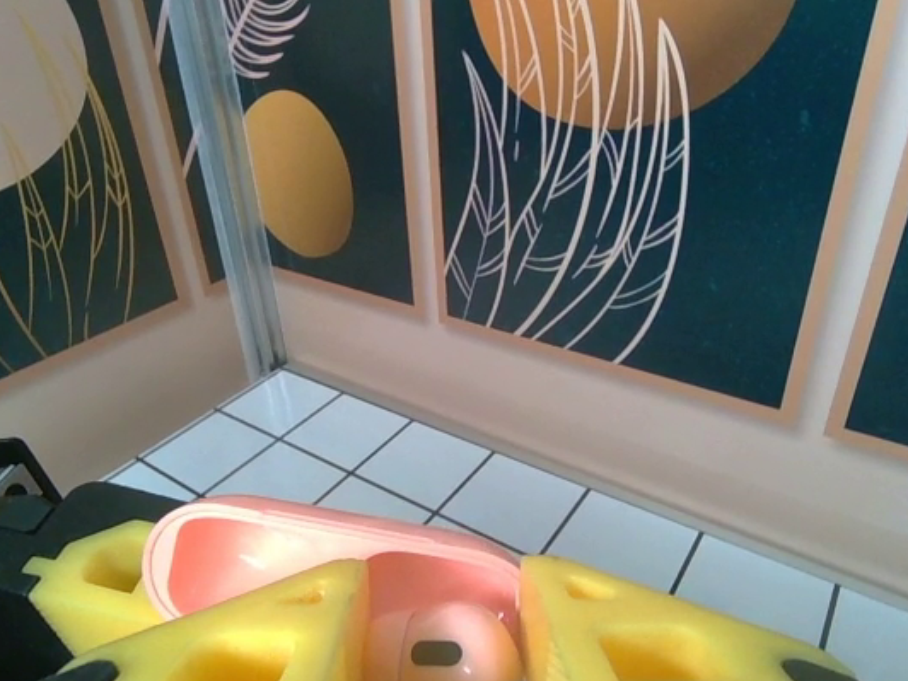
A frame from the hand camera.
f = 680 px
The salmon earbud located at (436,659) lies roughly 1.0 cm from the fingertips.
